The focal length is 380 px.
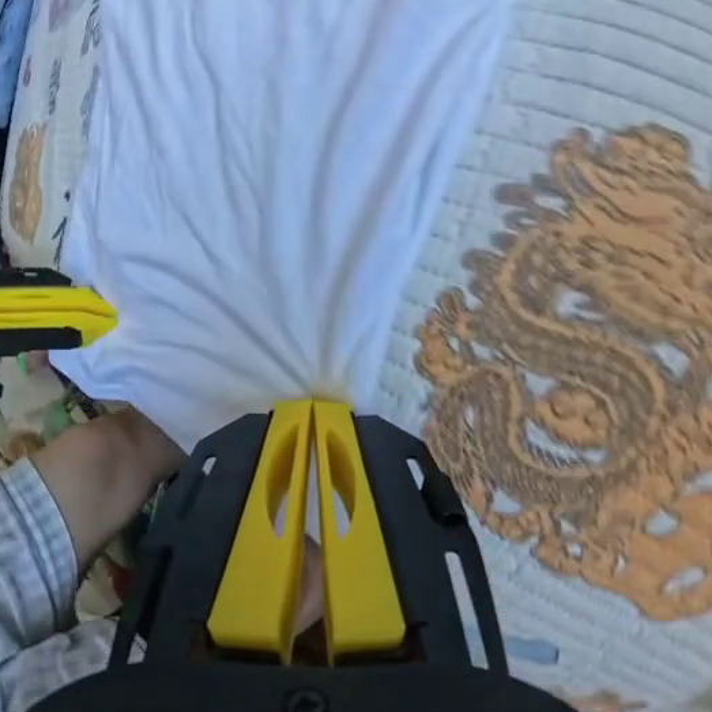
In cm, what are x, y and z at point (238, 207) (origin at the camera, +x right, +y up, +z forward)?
(-5.1, 6.8, 16.2)

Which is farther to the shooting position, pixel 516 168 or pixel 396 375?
pixel 396 375

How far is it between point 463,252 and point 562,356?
0.145 feet

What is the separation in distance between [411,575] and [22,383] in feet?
6.458

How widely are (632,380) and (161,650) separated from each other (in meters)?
0.133

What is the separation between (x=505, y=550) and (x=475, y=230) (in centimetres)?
11.5

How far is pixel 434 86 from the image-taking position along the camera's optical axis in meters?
0.110

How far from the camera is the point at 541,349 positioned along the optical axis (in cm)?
11.2

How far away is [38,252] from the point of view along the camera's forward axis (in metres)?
0.337

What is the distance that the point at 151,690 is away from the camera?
0.035 meters

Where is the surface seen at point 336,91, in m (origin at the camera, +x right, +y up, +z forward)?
(-0.005, 0.099, 0.127)

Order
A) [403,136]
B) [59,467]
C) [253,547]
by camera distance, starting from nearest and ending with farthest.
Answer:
1. [253,547]
2. [403,136]
3. [59,467]

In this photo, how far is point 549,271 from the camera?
10.6 centimetres

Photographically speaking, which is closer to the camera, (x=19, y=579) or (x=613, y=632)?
(x=613, y=632)

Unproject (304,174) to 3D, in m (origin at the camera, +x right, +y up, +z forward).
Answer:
(-0.019, 0.071, 0.141)

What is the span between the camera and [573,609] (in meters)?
0.118

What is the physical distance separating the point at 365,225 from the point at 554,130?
0.230 feet

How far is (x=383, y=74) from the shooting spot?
115 mm

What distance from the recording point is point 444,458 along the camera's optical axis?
136mm

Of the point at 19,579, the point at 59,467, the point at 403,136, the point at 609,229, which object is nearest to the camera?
the point at 609,229

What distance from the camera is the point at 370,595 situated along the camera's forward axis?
0.197ft

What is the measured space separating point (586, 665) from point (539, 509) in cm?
9.1
